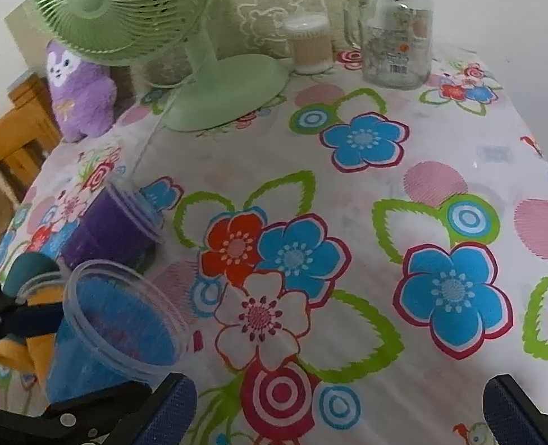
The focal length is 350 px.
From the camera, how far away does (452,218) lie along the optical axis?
0.237m

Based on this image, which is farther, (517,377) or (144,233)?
(144,233)

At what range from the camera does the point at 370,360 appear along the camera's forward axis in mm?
188

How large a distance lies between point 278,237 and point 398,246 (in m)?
0.091

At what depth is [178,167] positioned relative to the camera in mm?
369

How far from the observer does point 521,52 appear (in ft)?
1.312

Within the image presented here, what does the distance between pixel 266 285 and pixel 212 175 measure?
5.72 inches

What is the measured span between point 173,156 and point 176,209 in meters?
0.093

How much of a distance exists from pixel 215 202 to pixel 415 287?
18.7 cm

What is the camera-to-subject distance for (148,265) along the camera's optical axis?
0.945 ft

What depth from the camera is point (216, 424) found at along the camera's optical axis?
0.617 ft

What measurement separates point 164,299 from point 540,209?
0.308 m

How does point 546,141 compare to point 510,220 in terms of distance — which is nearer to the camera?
point 510,220

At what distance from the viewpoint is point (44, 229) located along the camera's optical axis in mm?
392

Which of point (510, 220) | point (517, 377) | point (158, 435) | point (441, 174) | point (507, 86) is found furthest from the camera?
point (507, 86)

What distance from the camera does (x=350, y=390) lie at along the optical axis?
0.180 m

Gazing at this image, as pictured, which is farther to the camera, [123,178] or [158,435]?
[123,178]

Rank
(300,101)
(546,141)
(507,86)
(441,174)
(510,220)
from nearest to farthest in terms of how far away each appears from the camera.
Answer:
(510,220) < (441,174) < (300,101) < (507,86) < (546,141)

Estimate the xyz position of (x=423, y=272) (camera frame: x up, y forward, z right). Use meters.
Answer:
(-0.032, 0.215, 0.100)

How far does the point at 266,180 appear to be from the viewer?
1.026 ft

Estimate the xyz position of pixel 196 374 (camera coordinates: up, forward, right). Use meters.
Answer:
(-0.099, 0.213, -0.055)

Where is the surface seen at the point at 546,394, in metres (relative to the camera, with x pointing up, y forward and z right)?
(-0.098, 0.139, 0.159)

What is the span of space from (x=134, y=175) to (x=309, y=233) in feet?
0.792
